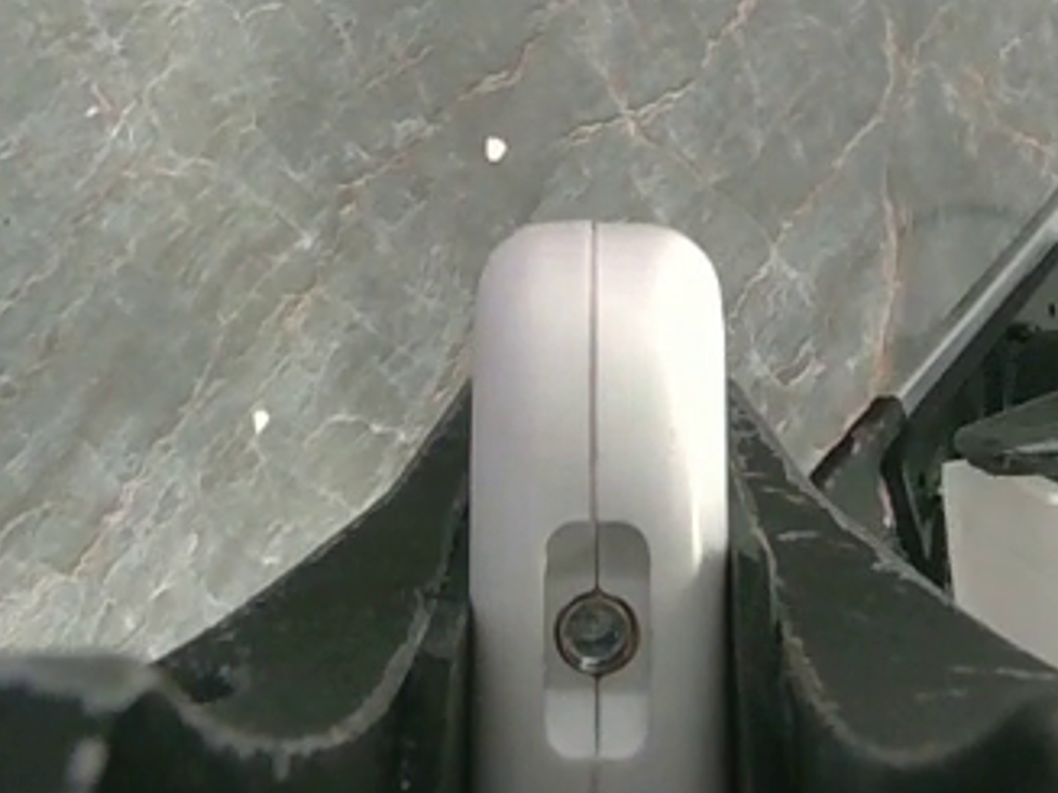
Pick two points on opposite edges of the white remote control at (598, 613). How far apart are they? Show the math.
True span ≈ 1.6 cm
Endpoints: (473, 613), (726, 613)
Span in the image = 726 − 473 = 253 px
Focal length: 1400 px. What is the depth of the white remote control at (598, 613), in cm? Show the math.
Depth = focal length × true span ÷ span in the image = 1400 × 1.6 ÷ 253 = 8.9 cm
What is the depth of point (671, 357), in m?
0.09
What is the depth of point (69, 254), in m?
0.27
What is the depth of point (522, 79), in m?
0.37
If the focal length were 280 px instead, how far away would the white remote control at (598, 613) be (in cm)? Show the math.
Depth = focal length × true span ÷ span in the image = 280 × 1.6 ÷ 253 = 1.8 cm
